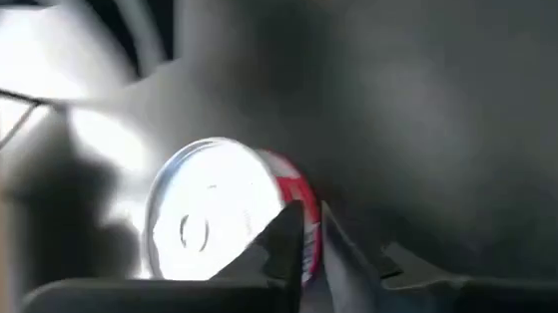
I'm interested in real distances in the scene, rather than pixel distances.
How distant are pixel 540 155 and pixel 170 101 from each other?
0.656ft

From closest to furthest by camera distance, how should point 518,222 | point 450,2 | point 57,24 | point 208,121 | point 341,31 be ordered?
1. point 518,222
2. point 450,2
3. point 341,31
4. point 208,121
5. point 57,24

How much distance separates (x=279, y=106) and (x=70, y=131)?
22.0cm

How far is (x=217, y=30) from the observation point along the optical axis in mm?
203

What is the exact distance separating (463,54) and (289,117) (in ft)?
0.265

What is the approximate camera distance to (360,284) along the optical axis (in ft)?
0.219

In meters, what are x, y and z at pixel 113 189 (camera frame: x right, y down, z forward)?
(-0.122, 0.025, 0.240)

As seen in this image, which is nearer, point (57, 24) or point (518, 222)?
point (518, 222)

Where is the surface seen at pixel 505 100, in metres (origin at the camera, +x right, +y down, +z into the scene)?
(0.083, -0.021, 0.115)

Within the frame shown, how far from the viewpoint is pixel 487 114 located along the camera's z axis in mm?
118

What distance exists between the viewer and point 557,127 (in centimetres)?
10.6

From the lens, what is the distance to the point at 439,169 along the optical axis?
12.4 centimetres

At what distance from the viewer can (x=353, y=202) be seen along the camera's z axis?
0.462 feet

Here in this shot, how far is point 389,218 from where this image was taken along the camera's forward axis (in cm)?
13.2

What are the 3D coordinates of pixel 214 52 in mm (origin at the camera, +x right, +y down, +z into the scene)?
(-40, -65, 202)

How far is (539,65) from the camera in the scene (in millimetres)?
111

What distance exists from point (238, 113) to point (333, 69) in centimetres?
6.0

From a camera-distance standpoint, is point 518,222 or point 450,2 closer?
point 518,222

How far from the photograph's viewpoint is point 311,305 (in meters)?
0.144

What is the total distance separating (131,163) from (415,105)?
192 mm

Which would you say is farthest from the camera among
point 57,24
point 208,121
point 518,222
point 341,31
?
point 57,24

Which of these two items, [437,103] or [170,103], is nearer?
[437,103]

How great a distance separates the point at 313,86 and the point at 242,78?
1.88 inches
